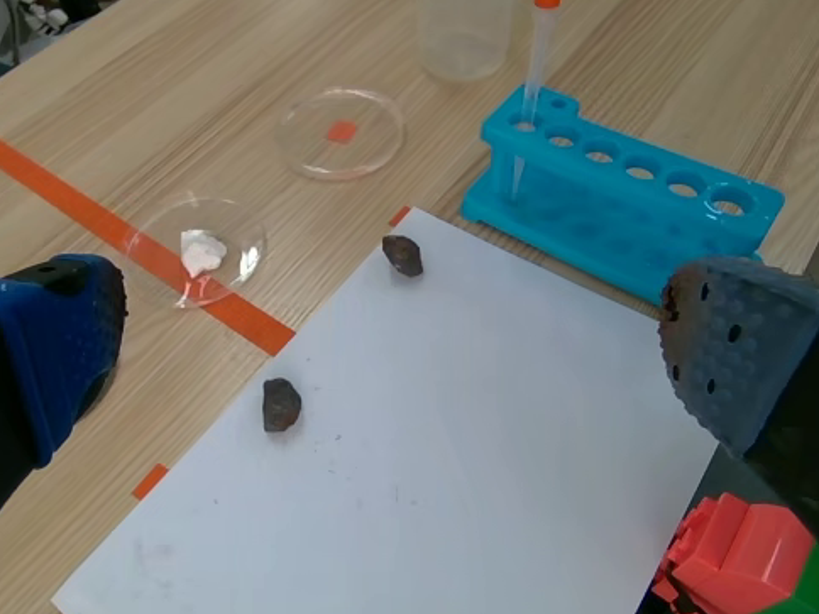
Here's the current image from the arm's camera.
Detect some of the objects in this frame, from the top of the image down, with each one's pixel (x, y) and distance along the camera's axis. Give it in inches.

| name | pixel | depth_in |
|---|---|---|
| clear petri dish | [334, 134] | 18.9 |
| blue test tube rack | [626, 212] | 15.3 |
| clear petri dish | [153, 251] | 17.0 |
| dark brown rock | [401, 252] | 15.1 |
| white crumpled piece | [202, 252] | 16.0 |
| dark brown rock | [281, 403] | 13.1 |

